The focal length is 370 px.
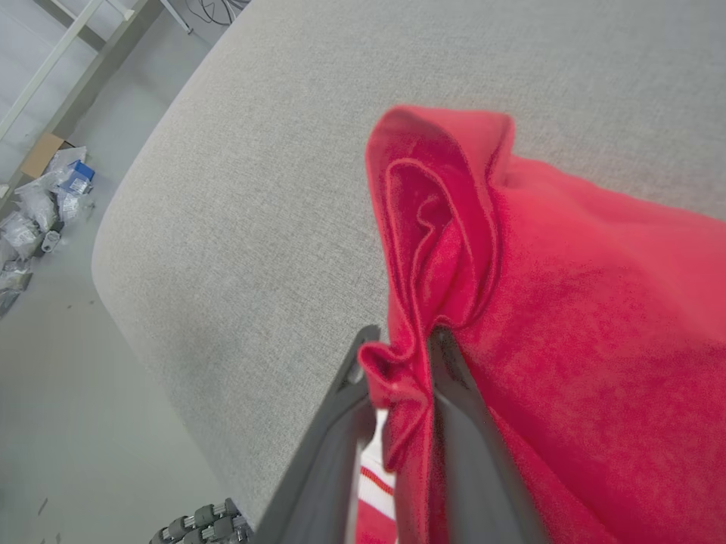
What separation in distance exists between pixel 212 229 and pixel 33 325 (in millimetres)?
1559

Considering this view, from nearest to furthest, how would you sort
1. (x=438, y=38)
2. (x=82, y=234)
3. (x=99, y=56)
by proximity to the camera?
1. (x=438, y=38)
2. (x=82, y=234)
3. (x=99, y=56)

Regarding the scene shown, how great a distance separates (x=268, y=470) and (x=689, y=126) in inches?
9.05

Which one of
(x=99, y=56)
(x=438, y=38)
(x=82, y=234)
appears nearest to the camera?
(x=438, y=38)

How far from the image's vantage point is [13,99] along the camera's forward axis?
1.90 m

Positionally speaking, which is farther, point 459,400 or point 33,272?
point 33,272

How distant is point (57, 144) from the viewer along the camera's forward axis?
69.80 inches

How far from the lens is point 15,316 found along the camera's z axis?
5.031ft

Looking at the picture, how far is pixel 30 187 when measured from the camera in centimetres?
156.3

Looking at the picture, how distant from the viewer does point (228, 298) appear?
24.2 centimetres

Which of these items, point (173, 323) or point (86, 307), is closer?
point (173, 323)

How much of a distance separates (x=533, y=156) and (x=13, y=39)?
2571mm

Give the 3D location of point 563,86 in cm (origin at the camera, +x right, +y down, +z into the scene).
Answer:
(9.0, -8.4, 16.6)

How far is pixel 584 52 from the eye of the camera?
6.60 inches

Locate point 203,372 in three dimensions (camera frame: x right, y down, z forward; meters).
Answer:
(-0.098, 0.062, 0.234)

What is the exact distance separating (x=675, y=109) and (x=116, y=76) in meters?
2.50

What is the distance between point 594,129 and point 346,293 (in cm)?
13.0

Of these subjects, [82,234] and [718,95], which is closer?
[718,95]

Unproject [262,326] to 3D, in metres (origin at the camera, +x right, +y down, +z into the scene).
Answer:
(-0.058, 0.031, 0.217)

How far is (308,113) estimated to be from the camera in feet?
0.89

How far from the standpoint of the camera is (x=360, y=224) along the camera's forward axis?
0.649 feet

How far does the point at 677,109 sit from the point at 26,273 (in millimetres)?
2103

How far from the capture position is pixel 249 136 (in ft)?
0.99
